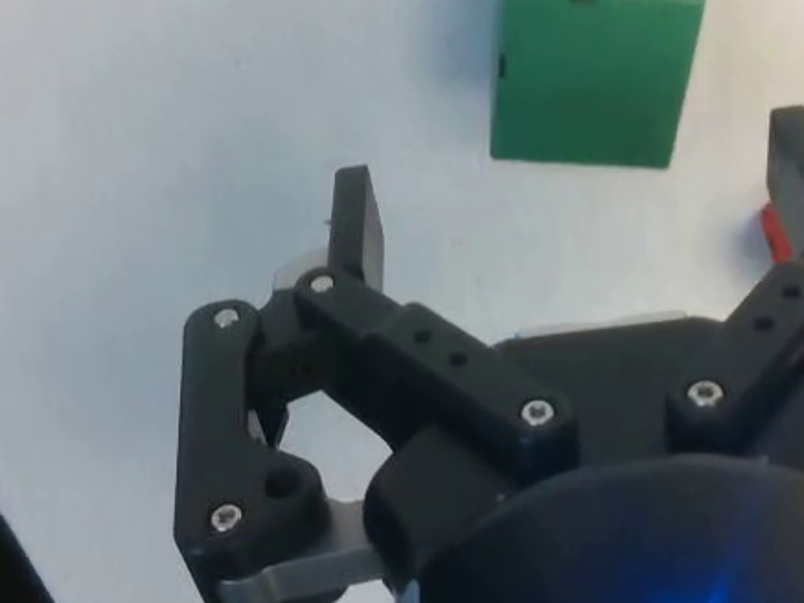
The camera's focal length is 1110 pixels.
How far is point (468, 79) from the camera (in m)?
0.342
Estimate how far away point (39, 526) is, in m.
0.508
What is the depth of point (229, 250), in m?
0.393
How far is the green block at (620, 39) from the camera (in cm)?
26.8
